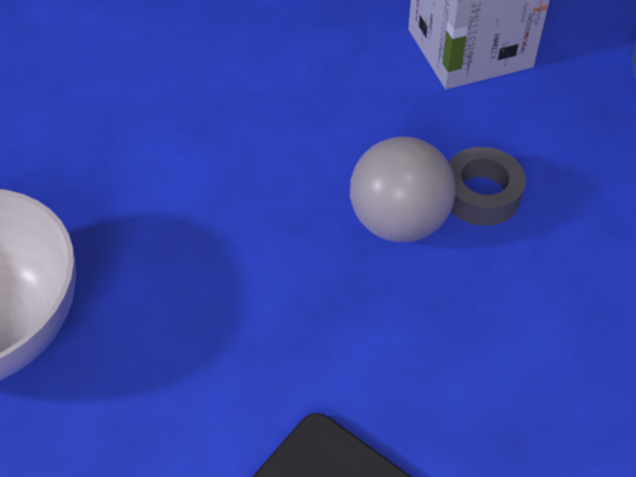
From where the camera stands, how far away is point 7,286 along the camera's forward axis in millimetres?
551

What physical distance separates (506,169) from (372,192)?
0.109 metres

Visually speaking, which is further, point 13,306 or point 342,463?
point 13,306

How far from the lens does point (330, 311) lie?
54.2 cm

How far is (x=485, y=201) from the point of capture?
56.8cm

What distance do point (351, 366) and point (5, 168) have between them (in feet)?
0.931

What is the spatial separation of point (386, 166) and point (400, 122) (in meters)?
0.119

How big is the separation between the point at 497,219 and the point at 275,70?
213mm

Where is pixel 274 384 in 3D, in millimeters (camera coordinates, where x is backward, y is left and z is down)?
(-512, 25, 85)

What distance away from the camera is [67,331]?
53.6 centimetres

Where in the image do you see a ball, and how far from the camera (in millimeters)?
(402, 189), 523 millimeters

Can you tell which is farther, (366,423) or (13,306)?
(13,306)

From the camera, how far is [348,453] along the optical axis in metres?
0.477

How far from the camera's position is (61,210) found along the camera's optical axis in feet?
1.945

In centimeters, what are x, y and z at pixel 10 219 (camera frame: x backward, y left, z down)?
(-54.3, 18.7, -1.2)

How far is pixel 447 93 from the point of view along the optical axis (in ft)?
2.151

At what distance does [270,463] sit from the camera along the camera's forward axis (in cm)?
47.5

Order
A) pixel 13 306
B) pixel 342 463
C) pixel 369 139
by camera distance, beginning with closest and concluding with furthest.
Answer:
pixel 342 463 < pixel 13 306 < pixel 369 139
